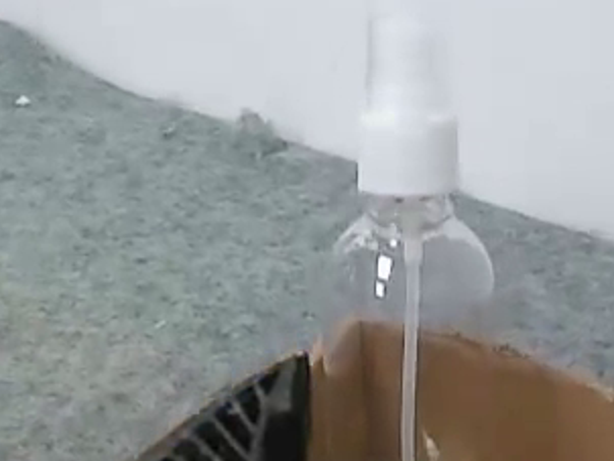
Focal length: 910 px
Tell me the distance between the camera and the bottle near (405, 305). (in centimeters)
Approximately 21.8 cm.
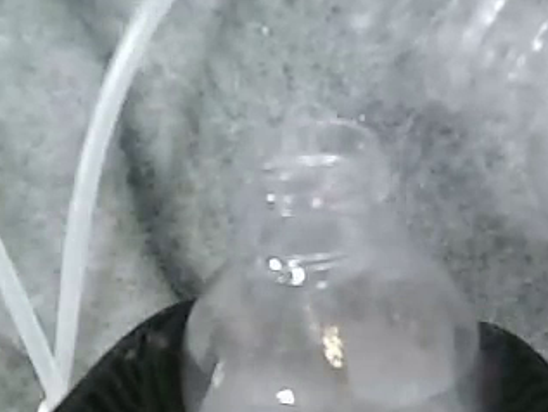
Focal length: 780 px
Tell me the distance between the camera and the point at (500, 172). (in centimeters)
Approximately 11.6 cm.
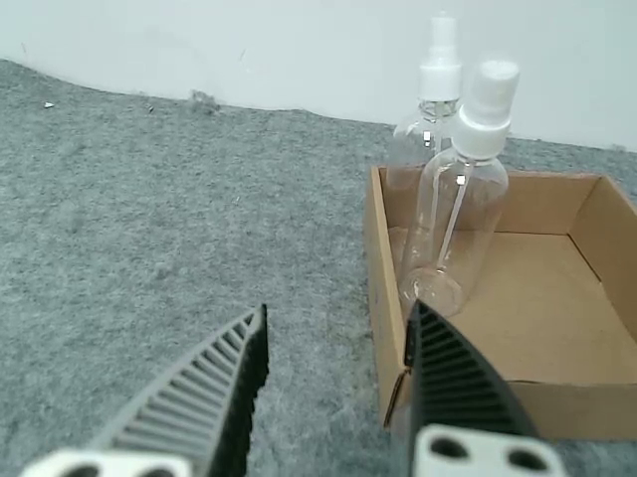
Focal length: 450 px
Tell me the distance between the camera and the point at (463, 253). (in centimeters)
Approximately 26.6 cm.
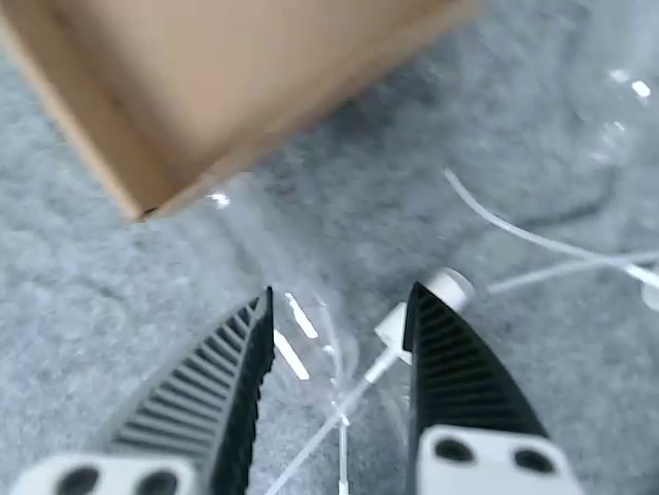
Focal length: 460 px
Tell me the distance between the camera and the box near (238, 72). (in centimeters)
Approximately 19.8 cm.
